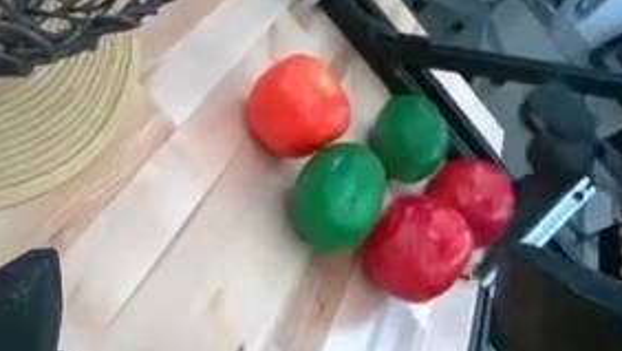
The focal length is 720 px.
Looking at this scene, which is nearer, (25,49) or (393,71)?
(25,49)

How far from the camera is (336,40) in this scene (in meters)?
0.736

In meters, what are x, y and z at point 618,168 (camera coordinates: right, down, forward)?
(0.152, -0.004, 0.380)

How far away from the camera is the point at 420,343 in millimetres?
607

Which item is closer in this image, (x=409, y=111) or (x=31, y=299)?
(x=31, y=299)

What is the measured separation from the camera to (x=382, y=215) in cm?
57.7

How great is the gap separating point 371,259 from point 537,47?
12.193 ft

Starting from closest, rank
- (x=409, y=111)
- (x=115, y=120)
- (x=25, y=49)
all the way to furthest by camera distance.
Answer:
(x=25, y=49)
(x=115, y=120)
(x=409, y=111)

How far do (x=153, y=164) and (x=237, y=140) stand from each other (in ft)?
0.308

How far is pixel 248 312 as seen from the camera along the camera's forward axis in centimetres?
47.0

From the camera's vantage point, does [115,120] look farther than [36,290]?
Yes

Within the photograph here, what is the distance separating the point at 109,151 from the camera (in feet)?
1.430

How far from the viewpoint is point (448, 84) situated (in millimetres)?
883

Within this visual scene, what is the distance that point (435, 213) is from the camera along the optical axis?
1.853 feet

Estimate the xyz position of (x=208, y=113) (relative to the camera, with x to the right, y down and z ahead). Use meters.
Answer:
(-0.077, -0.046, 0.527)

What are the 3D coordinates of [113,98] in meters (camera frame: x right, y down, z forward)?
(-0.129, -0.050, 0.453)

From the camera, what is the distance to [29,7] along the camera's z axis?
15.82 inches

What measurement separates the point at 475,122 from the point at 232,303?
521 mm

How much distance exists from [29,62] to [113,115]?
0.146m

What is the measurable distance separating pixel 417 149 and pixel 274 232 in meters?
0.190

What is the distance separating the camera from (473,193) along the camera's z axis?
0.656m

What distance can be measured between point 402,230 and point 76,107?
0.865 feet

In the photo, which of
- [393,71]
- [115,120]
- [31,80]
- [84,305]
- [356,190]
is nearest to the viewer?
[84,305]
